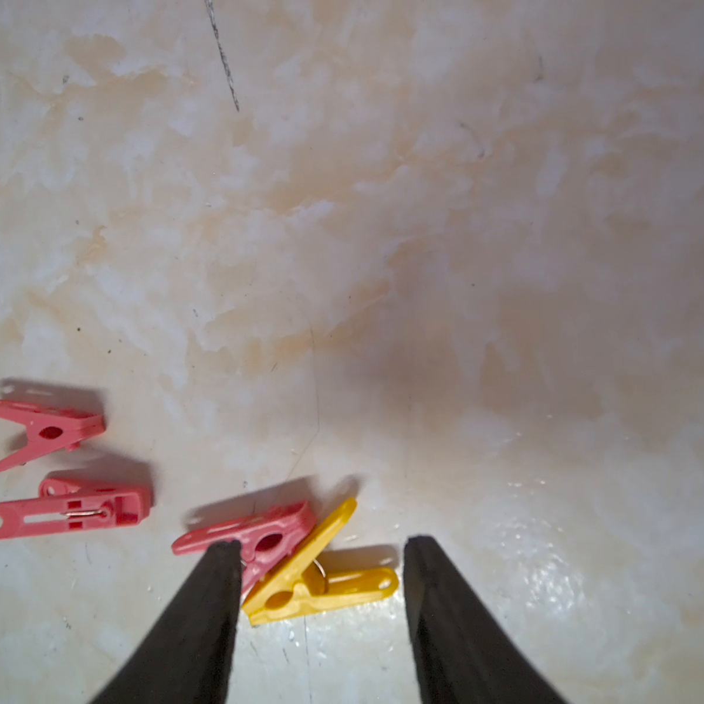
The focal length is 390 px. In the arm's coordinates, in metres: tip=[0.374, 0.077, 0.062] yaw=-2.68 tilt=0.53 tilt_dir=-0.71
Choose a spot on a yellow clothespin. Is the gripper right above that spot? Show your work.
Yellow clothespin: pixel (318, 585)
Spot straight below the gripper: (362, 496)
Offset right in the picture ≈ -0.015 m
Offset up in the picture ≈ -0.028 m
Picture right, in the arm's axes = (cos(yaw), sin(yaw)) = (cos(-2.68), sin(-2.68)) = (-0.895, -0.445)
Picture up, in the arm's axes = (-sin(yaw), cos(yaw)) = (0.445, -0.895)
Move = offset right × picture right + offset up × picture up = -0.015 × (-0.895, -0.445) + (-0.028) × (0.445, -0.895) = (0.001, 0.032) m
New position = tip + move = (0.374, 0.077) + (0.001, 0.032) = (0.375, 0.109) m
Distance to move = √(0.001² + 0.032²) = 0.032 m
Lined up (within 0.02 m)? 0.032 ≥ 0.02, so no
